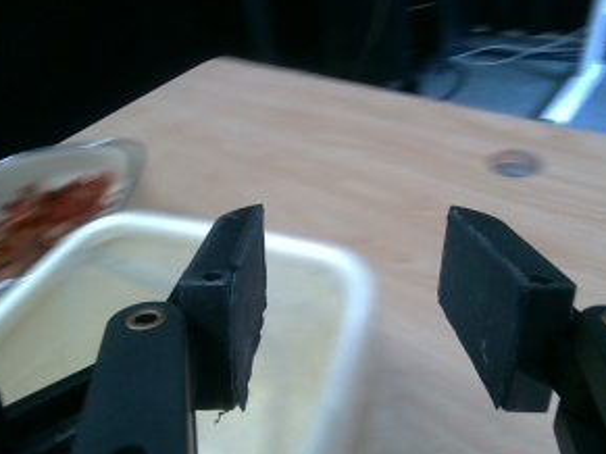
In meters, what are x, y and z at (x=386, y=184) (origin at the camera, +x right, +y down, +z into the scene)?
(0.084, -0.043, 0.452)

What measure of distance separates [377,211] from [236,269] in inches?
14.12

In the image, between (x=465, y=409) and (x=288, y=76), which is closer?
(x=465, y=409)

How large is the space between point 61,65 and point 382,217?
1.233 meters

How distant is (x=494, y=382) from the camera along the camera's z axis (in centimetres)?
7.9

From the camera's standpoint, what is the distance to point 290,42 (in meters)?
1.654

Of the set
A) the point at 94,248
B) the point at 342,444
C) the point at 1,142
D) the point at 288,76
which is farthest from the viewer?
the point at 1,142

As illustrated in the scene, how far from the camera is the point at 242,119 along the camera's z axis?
604mm

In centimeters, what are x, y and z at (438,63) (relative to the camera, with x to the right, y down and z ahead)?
(56.9, -68.7, 188.1)

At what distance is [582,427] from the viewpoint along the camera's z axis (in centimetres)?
6.5

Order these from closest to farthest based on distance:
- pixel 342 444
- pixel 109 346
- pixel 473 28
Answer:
pixel 109 346 → pixel 342 444 → pixel 473 28

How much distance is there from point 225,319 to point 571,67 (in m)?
2.121

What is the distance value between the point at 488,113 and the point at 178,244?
1.401ft

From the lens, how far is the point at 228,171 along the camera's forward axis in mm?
516

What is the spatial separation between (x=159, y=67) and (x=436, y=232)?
1380 millimetres

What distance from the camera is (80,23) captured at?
1.281 metres

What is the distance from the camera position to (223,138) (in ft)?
1.884

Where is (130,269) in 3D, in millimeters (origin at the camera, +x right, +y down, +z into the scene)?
(-93, 23, 245)

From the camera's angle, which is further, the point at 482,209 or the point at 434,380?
the point at 482,209

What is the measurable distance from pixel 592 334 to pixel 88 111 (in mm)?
1535

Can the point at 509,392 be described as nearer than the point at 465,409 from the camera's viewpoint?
Yes

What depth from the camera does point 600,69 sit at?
172.0 centimetres

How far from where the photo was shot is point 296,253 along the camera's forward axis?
403mm
